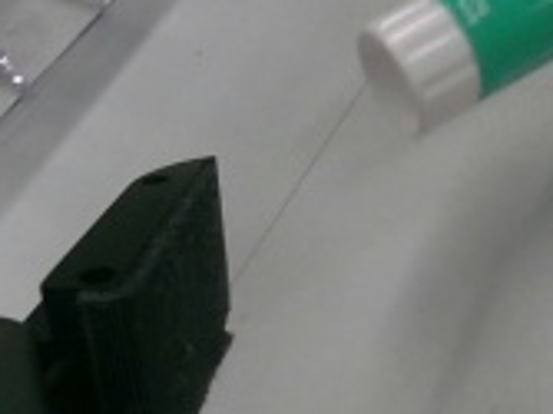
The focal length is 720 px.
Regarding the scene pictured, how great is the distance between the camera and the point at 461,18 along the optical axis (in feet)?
0.453

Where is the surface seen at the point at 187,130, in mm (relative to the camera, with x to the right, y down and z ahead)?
(-26, -23, 232)

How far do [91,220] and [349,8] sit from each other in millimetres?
108

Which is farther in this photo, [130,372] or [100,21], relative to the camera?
[100,21]

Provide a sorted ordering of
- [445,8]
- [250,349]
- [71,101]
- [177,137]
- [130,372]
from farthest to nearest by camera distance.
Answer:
[71,101]
[177,137]
[250,349]
[445,8]
[130,372]

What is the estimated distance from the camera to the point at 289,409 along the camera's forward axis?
172mm

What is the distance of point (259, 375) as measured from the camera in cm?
17.9

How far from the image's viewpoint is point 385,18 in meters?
0.141

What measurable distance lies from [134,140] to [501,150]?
0.370ft

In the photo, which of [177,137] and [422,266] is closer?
[422,266]

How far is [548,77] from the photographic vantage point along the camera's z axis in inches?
8.27

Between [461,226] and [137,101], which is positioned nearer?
[461,226]

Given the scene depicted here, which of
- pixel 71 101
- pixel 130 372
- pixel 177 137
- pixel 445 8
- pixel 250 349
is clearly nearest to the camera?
pixel 130 372

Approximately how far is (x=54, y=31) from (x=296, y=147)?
0.316ft

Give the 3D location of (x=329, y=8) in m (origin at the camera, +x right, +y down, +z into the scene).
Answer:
(0.019, -0.066, 0.248)

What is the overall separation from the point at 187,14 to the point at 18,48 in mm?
55

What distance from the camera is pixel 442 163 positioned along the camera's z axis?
0.662 ft

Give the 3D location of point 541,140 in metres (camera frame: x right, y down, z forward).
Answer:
(0.075, -0.019, 0.198)

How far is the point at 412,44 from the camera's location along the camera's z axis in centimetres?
13.7

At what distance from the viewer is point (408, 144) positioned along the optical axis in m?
0.209

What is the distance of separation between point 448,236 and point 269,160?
60 mm

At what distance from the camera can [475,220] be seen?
189 mm
